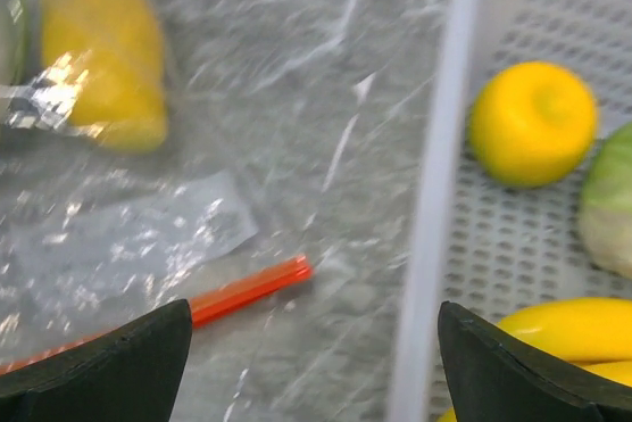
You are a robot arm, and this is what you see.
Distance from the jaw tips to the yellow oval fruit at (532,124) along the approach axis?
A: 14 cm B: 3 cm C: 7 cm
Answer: A
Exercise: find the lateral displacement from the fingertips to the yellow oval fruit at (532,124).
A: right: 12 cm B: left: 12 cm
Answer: A
